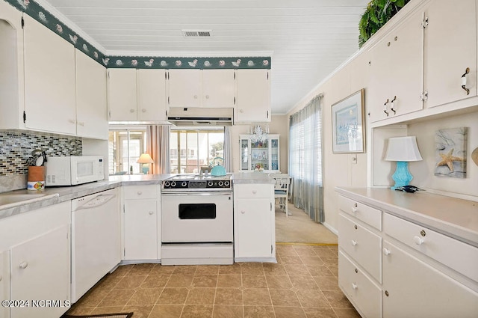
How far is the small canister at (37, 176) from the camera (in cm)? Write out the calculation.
Edges: (36, 165), (36, 190)
True span ≈ 21.4 cm
Apparent span = 190 − 165 = 25 px
Focal length ≈ 210 px
Depth = focal length × true span ÷ apparent span = 210 × 21.4 ÷ 25 = 179.8 cm
